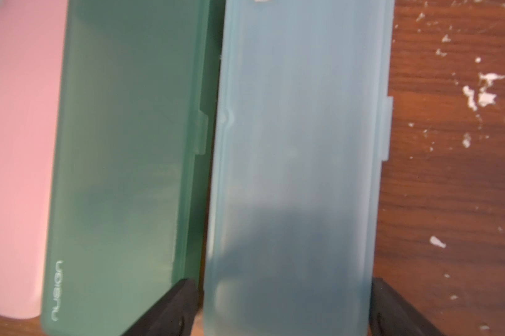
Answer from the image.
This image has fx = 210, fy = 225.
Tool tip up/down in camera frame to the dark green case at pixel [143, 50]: up
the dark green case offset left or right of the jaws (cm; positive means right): -6
